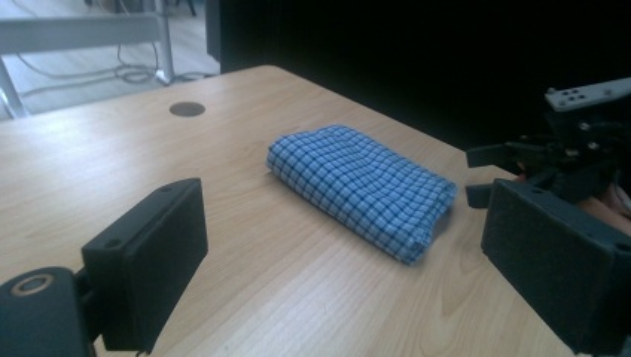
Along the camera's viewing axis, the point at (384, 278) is 28.2 centimetres out.
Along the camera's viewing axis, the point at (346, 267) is 28.7 centimetres out.
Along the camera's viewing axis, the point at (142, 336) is 6.5 centimetres out.
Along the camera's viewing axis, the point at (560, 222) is 6.9 centimetres out.
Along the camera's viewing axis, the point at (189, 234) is 8.6 centimetres out.
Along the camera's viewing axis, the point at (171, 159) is 37.3 centimetres out.
